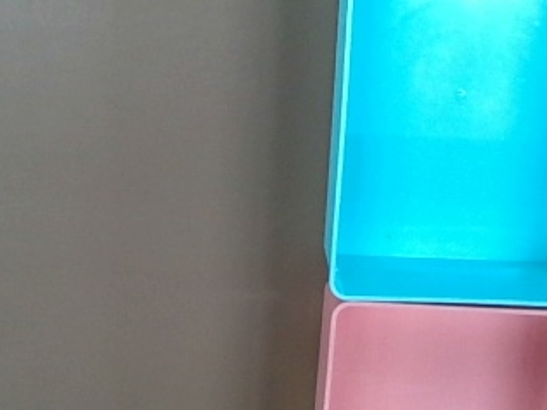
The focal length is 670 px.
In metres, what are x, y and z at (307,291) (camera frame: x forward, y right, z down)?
(0.632, 0.030, 0.081)

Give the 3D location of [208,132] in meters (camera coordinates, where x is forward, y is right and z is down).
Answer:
(0.599, -0.059, -0.065)

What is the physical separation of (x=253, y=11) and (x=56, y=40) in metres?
0.175

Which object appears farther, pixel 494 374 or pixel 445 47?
pixel 494 374

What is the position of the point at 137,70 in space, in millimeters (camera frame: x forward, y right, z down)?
(584, -121, -120)

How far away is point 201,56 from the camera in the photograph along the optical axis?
0.586 meters

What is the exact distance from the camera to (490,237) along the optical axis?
0.634 m

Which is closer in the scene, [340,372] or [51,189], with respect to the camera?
[51,189]

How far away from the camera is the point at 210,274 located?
62.3cm

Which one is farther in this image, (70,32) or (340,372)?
(340,372)

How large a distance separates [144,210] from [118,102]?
100mm

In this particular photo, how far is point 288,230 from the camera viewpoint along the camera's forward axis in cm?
62.0

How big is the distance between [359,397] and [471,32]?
351 mm

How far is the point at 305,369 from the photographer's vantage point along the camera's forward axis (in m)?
0.646

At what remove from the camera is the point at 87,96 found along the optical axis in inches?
23.06

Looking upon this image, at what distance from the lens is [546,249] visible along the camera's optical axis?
2.095 ft

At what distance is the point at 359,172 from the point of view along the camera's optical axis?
617 mm

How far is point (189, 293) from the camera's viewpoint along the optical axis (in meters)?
0.625

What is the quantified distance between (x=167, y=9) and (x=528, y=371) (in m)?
0.474

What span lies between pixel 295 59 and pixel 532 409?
0.402m

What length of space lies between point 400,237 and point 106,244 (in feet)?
0.891
